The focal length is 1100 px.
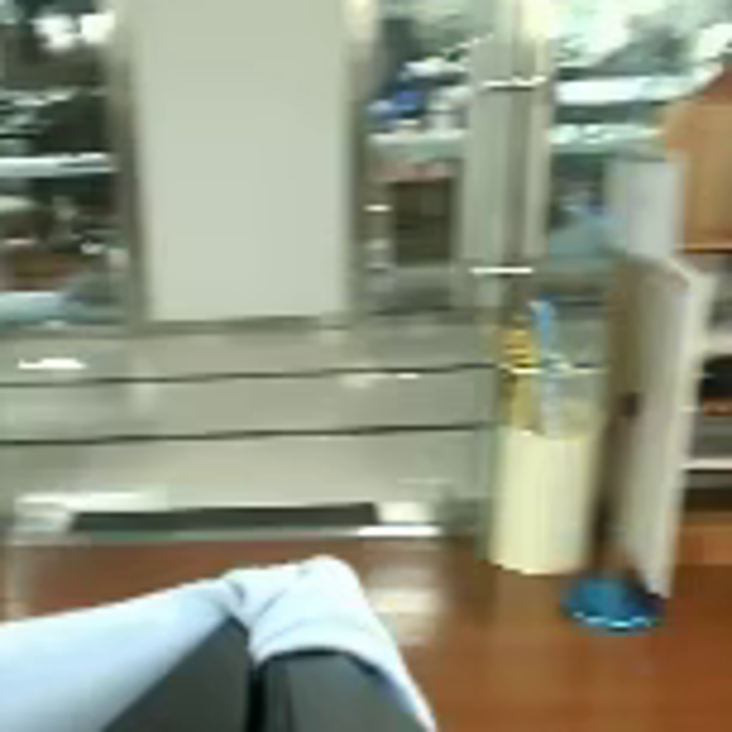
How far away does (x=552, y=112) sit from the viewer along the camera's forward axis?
1.64m

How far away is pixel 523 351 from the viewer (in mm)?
1626

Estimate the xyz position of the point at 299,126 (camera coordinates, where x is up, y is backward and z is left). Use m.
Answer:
(0.355, -1.649, 0.100)

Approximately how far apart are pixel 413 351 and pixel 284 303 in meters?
0.22

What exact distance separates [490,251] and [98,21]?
2.209 ft

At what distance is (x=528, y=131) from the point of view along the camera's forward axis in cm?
164.6

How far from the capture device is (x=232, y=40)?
5.271 ft

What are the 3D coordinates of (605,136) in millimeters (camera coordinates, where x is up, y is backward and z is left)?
(328, -1646, -340)

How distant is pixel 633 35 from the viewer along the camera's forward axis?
5.277ft

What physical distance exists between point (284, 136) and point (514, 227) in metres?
0.37

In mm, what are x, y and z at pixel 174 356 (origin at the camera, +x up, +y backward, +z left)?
(16, -1780, 313)

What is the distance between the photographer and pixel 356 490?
1836mm

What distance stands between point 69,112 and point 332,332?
526 mm

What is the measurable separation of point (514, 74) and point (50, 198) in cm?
72.0

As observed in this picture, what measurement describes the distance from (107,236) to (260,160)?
27.2cm

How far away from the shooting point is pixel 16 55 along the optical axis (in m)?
1.62

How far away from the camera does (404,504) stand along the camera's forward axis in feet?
6.07

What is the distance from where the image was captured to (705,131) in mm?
1572
